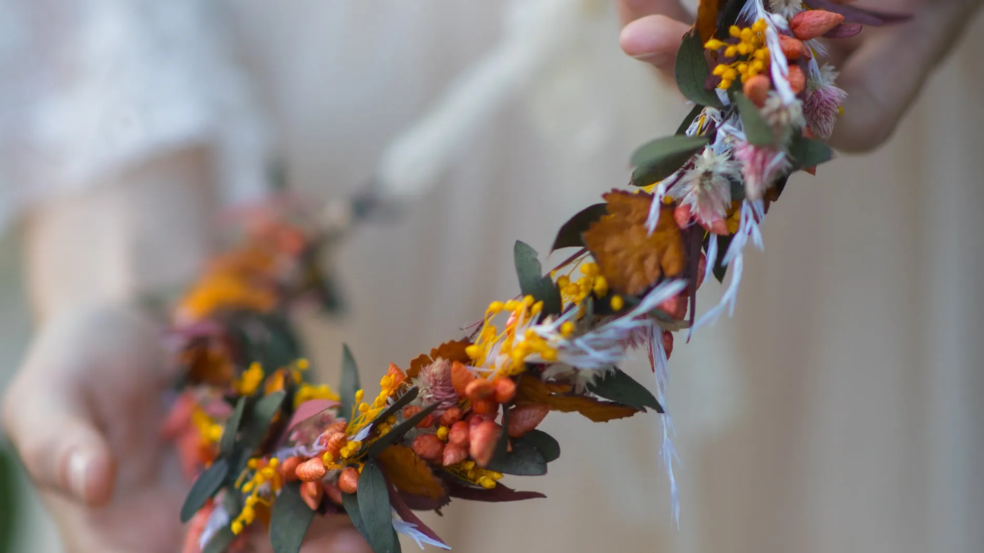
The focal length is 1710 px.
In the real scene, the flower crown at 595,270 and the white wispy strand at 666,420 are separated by 1.7 inches, point to point.
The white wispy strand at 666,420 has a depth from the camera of 17.4 inches.
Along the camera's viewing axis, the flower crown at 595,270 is 17.2 inches out.
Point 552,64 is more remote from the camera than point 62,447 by 4.0 inches.
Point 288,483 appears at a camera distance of 18.4 inches.
